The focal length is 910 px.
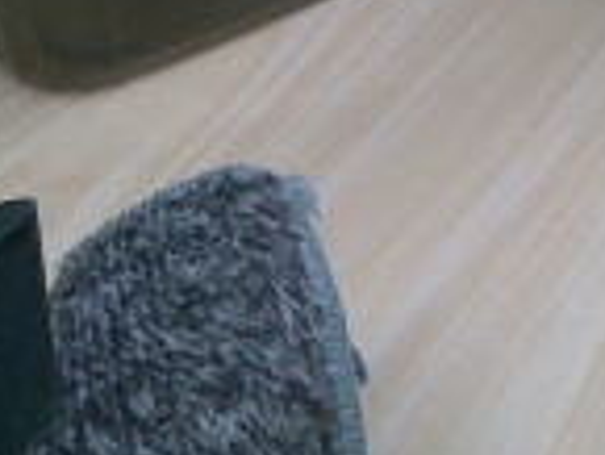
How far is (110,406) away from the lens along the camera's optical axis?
135 millimetres

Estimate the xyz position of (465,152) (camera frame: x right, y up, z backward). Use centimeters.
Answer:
(4.5, 2.1, -24.6)

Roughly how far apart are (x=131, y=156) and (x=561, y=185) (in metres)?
0.115

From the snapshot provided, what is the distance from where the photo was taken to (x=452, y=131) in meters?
0.252

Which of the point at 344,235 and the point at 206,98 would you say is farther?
the point at 206,98

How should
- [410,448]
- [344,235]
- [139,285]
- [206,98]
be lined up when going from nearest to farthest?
[139,285] → [410,448] → [344,235] → [206,98]

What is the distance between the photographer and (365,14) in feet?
0.941

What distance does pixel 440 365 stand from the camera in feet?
0.665

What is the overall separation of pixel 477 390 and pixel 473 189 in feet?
0.197

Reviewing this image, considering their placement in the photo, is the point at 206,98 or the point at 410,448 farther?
the point at 206,98

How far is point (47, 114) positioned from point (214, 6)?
0.057m

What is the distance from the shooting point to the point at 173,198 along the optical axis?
0.512ft

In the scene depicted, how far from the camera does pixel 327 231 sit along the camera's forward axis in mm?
228

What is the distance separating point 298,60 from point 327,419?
6.10 inches

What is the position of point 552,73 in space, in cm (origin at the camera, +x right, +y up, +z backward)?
(7.6, 4.7, -26.8)

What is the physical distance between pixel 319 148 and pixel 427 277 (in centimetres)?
5.1

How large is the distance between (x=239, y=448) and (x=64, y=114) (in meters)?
0.152

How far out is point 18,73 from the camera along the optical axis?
26.1cm

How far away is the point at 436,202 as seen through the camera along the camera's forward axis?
23.4 cm

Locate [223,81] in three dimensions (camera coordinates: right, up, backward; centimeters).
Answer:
(-2.2, 4.3, -26.6)

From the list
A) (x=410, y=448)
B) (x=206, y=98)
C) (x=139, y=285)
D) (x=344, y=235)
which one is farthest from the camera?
(x=206, y=98)

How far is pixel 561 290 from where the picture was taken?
0.707 feet
